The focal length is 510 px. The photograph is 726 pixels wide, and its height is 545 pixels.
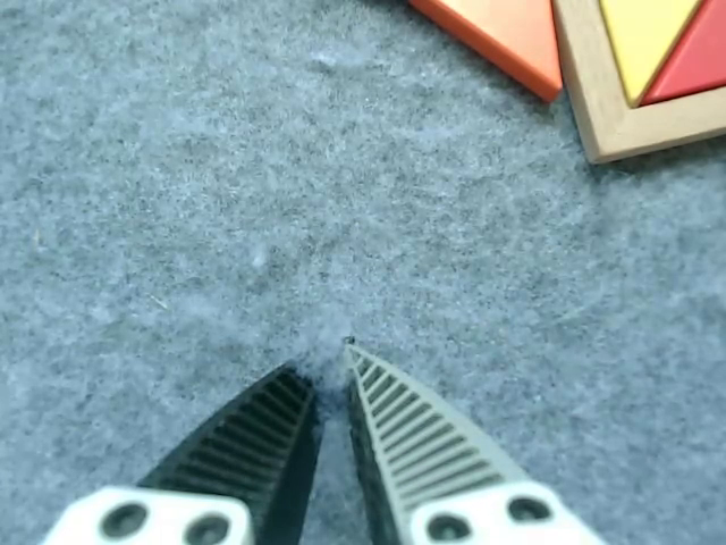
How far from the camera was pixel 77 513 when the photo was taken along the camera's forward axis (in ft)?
0.233

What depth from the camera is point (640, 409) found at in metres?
0.124

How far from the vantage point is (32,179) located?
14.5 cm

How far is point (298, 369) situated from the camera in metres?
0.131

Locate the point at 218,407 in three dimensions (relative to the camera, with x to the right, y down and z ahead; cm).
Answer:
(-3.7, 3.5, 13.3)

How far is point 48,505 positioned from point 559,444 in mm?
133

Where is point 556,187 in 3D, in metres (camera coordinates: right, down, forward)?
(0.050, -0.022, 0.131)

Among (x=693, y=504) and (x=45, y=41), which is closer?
(x=693, y=504)

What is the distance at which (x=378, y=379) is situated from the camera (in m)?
0.110

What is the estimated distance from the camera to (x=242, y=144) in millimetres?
140

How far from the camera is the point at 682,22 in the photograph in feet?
0.404

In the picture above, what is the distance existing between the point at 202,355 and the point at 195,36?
0.291ft

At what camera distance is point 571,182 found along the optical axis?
0.430ft

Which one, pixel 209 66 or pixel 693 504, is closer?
pixel 693 504

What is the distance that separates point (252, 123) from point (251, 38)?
24 mm

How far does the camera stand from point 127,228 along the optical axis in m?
0.141

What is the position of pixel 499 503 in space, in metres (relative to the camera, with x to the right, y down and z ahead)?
(0.019, 0.032, 0.072)

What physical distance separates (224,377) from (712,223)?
129 mm

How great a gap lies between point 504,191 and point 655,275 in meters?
0.042
